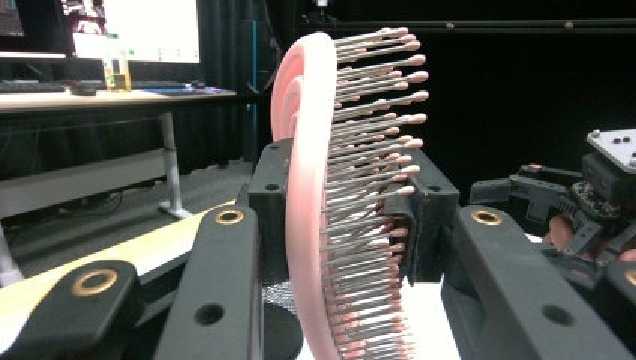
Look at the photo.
Operator: Find the distance between the spot at pixel column 128, row 41 and the camera. Give it in metres.
Robot: 1.48 meters
Operator: More than 1.3 meters between the camera and the spot at pixel column 603, row 53?
Robot: Nope
Operator: Looking at this photo, what's the depth of the spot at pixel column 479, row 87 (metres)?
Robot: 1.12 meters
Operator: Between the spot at pixel column 146, row 78 and the spot at pixel column 603, row 53, how far is it (metres)?
Robot: 1.93 meters
